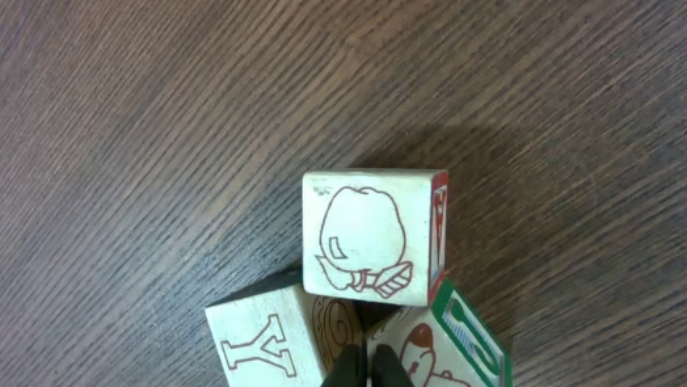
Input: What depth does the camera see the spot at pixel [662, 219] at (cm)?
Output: 9.9 centimetres.
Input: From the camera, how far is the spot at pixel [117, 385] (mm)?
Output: 170 millimetres.
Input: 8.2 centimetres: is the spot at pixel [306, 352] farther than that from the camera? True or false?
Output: True.
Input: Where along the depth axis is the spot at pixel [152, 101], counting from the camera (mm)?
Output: 151 millimetres.
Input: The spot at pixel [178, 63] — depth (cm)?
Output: 14.6 centimetres.
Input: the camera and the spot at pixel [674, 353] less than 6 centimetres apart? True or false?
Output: False.
